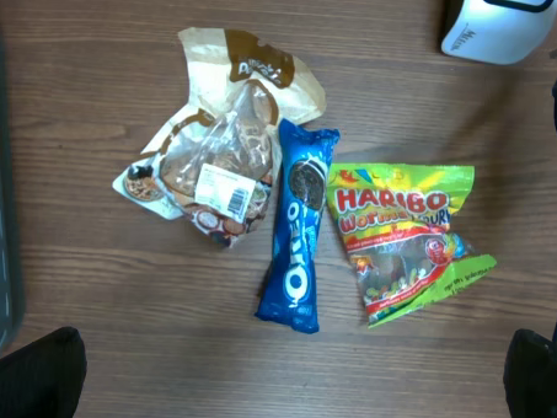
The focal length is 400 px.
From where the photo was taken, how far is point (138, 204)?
39.9 cm

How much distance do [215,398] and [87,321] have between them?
0.145 m

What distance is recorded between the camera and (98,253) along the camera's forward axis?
39.4cm

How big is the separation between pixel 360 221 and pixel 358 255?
0.035m

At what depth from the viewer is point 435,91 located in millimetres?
420

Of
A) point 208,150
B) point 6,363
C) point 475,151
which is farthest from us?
point 475,151

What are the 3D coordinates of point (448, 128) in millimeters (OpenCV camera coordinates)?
(180, -85, 417)

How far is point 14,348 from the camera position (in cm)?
38.5

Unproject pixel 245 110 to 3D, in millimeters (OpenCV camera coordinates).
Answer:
(-31, -93, 378)

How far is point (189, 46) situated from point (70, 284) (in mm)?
258

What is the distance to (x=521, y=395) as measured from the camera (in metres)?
0.082

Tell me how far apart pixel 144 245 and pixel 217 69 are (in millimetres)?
187

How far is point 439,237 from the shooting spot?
367 millimetres

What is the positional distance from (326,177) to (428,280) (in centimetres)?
13.6

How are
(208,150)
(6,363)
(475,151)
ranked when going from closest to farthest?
(6,363) < (208,150) < (475,151)

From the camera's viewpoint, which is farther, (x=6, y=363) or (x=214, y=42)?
(x=214, y=42)

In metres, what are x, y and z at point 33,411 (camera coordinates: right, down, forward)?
(-0.050, 0.041, 0.082)

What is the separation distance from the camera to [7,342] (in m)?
0.384

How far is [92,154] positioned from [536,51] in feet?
1.592

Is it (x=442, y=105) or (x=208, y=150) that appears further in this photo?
(x=442, y=105)

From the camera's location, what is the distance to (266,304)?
0.364 metres

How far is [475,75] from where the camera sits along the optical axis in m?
0.424
